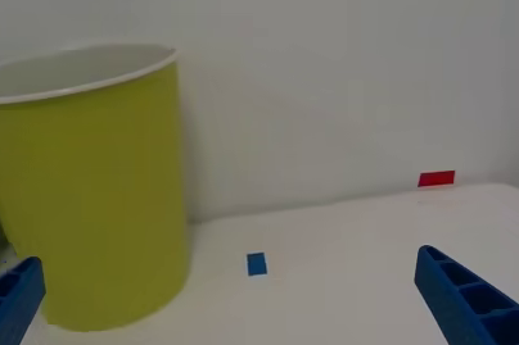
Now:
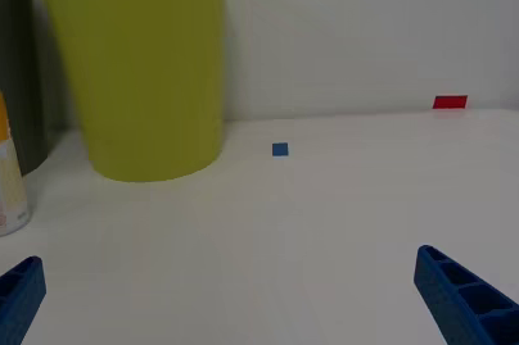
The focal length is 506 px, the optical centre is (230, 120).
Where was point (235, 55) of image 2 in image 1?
[198, 149]
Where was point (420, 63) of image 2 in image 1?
[402, 142]
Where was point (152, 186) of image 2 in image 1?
[110, 336]
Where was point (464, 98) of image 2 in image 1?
[451, 173]
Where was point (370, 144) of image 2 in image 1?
[358, 248]
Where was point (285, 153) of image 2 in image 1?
[263, 269]
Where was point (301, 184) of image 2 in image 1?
[286, 320]
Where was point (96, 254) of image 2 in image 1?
out of view
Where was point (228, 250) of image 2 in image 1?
out of view
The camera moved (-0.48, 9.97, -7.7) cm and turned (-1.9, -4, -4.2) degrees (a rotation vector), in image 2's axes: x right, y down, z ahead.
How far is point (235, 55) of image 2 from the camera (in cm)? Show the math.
In image 1: (198, 149)
Lens distortion: small
With the camera's turn undone = (198, 149) rotated by (1.9, 4, 4.2) degrees = (232, 131)
Disparity in y = 131 - 55 = 76 px
Pixels from centre = 131 - 120 = 11 px
Depth = (focal length * move down - pixels from centre * move ahead) / disparity = (506 * 9.97 - 11 * (-7.7)) / 76 = (5044.82 - (-84.7)) / 76 = 5129.52 / 76 = 67.5 cm
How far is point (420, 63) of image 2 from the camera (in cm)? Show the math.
In image 1: (402, 142)
Lens distortion: small
With the camera's turn undone = (402, 142) rotated by (1.9, 4, 4.2) degrees = (441, 140)
Disparity in y = 140 - 63 = 77 px
Pixels from centre = 140 - 120 = 20 px
Depth = (focal length * move down - pixels from centre * move ahead) / disparity = (506 * 9.97 - 20 * (-7.7)) / 77 = (5044.82 - (-154)) / 77 = 5198.82 / 77 = 67.5 cm
